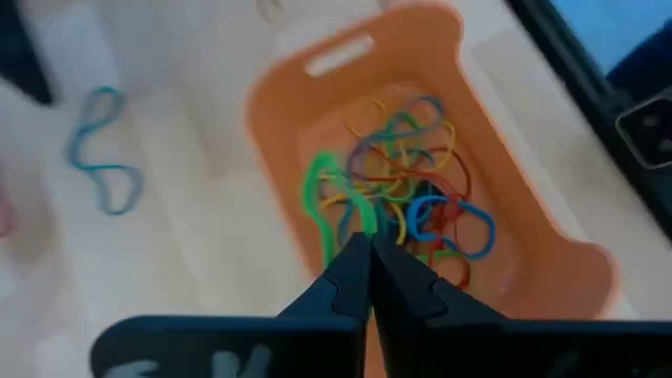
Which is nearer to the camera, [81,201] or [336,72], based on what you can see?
[336,72]

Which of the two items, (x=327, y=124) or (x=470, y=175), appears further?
(x=327, y=124)

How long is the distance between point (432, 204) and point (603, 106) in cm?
14.7

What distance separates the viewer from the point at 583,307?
0.169 meters

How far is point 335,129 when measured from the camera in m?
0.263

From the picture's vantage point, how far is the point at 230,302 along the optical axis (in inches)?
10.02

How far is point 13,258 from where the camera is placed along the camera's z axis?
0.284 m

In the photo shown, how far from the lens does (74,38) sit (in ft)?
1.048

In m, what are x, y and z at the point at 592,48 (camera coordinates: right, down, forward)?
(0.192, -0.109, 0.254)

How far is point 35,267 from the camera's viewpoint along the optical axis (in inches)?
11.04

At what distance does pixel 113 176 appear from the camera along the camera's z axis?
0.942ft

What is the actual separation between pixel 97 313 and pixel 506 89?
0.364 meters

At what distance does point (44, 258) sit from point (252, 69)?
235mm

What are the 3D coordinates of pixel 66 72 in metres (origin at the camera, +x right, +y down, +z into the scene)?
(-0.254, -0.112, 0.313)

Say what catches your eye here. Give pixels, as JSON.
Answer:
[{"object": "green rubber band", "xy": [313, 186]}]

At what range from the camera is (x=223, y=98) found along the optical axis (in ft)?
0.945

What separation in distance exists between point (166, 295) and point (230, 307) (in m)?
0.053

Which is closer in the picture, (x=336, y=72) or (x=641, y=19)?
(x=336, y=72)
